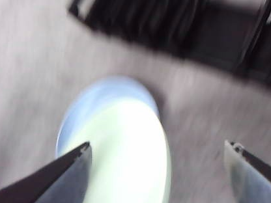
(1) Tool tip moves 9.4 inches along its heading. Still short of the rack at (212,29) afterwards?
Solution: Yep
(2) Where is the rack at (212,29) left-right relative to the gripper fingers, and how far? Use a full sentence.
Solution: Seen from the wrist camera, the rack at (212,29) is offset from the fingertips by 3.1 inches to the right.
